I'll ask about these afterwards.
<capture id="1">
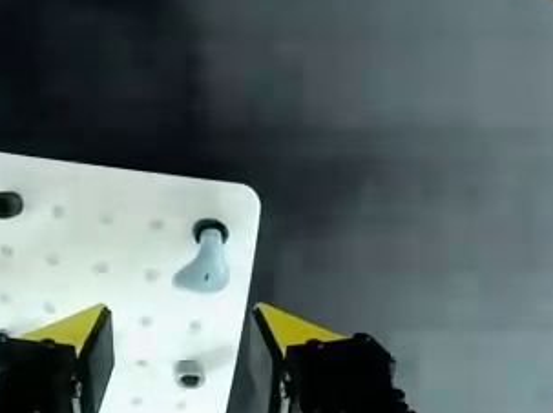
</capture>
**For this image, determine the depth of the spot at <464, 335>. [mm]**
The estimated depth of the spot at <464, 335> from the camera is 208 mm.

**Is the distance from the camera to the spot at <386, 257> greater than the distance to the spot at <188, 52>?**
yes

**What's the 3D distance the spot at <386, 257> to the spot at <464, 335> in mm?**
The spot at <386, 257> and the spot at <464, 335> are 87 mm apart.

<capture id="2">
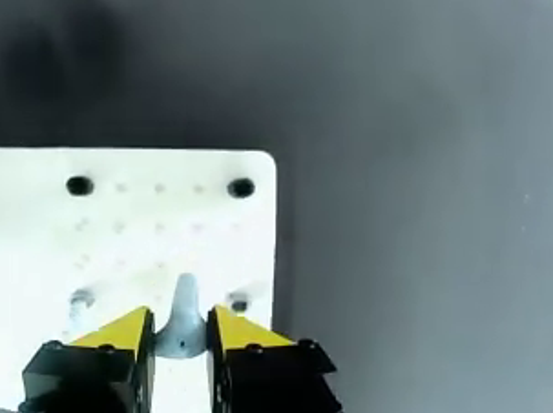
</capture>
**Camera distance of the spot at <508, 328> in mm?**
Seen from the camera, the spot at <508, 328> lies at a depth of 272 mm.

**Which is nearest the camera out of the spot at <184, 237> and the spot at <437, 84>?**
Comparing how far the spot at <184, 237> and the spot at <437, 84> are from the camera, the nearer is the spot at <184, 237>.

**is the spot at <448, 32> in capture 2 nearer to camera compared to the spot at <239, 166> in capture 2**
no

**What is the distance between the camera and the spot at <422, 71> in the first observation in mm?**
Along the camera's viewing axis, the spot at <422, 71> in the first observation is 186 mm out.

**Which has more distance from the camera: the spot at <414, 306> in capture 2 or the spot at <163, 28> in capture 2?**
Looking at the spot at <163, 28> in capture 2 and the spot at <414, 306> in capture 2, the one further back is the spot at <414, 306> in capture 2.

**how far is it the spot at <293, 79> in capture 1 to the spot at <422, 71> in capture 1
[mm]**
The segment joining the spot at <293, 79> in capture 1 and the spot at <422, 71> in capture 1 has a length of 76 mm.

